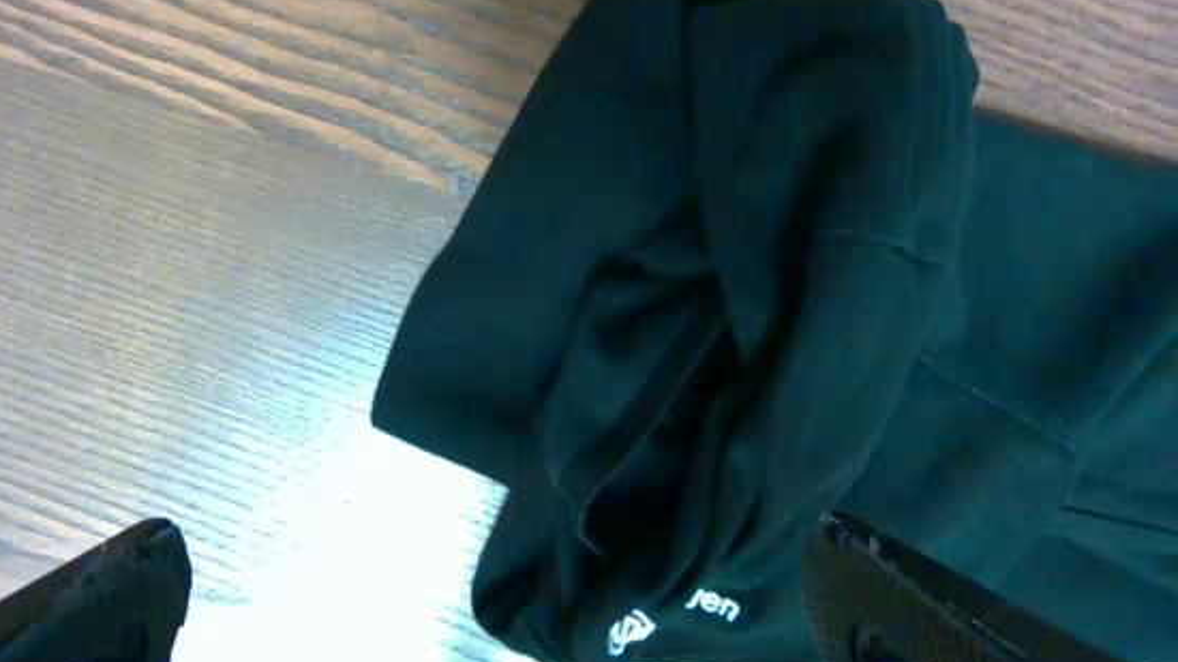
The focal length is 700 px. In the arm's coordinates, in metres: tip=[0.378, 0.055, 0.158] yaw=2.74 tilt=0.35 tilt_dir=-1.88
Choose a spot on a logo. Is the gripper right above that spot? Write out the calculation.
Logo: at (632, 628)
Spot straight below the gripper: (510, 347)
Error right in the picture: about 0.044 m
Error up in the picture: about -0.090 m
Picture right, in the arm's axes = (cos(yaw), sin(yaw)) = (cos(2.74), sin(2.74)) = (-0.920, 0.391)
Picture up, in the arm's axes = (-sin(yaw), cos(yaw)) = (-0.391, -0.920)
Move = error right * picture right + error up * picture up = 0.044 * (-0.920, 0.391) + (-0.090) * (-0.391, -0.920) = (-0.005, 0.100) m
New position = tip + move = (0.378, 0.055) + (-0.005, 0.100) = (0.373, 0.155) m
Length of the move = sqrt((-0.005)^2 + 0.100^2) = 0.100 m
Lined up (within 0.02 m)? 0.100 >= 0.02, so no
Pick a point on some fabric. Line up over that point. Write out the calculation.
Fabric: at (795, 303)
Spot straight below the gripper: (510, 347)
Error right in the picture: about 0.091 m
Error up in the picture: about 0.022 m
Picture right, in the arm's axes = (cos(yaw), sin(yaw)) = (cos(2.74), sin(2.74)) = (-0.920, 0.391)
Picture up, in the arm's axes = (-sin(yaw), cos(yaw)) = (-0.391, -0.920)
Move = error right * picture right + error up * picture up = 0.091 * (-0.920, 0.391) + 0.022 * (-0.391, -0.920) = (-0.092, 0.015) m
New position = tip + move = (0.378, 0.055) + (-0.092, 0.015) = (0.286, 0.070) m
Length of the move = sqrt((-0.092)^2 + 0.015^2) = 0.093 m
Lined up before moving (within 0.02 m)? 0.093 >= 0.02, so no
